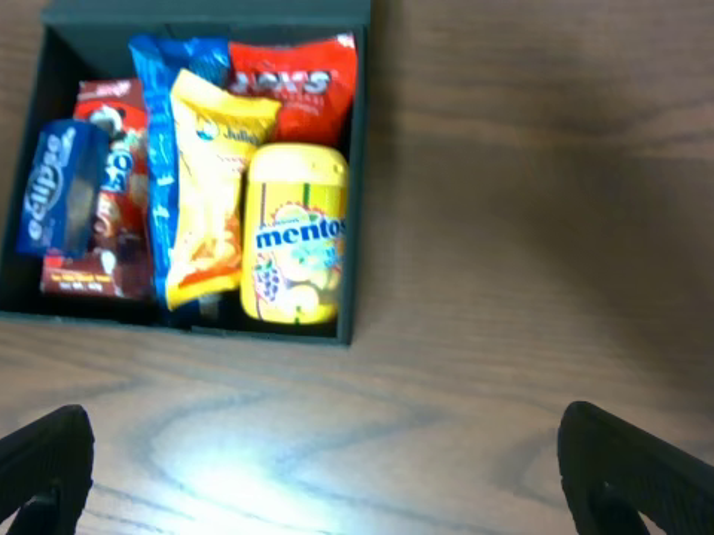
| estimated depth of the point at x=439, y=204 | 330 millimeters. |
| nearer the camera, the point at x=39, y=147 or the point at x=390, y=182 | The point at x=39, y=147. |
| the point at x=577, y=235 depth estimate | 325 millimeters. |
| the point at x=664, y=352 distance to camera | 310 millimeters. |
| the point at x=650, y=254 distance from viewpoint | 322 millimeters. |
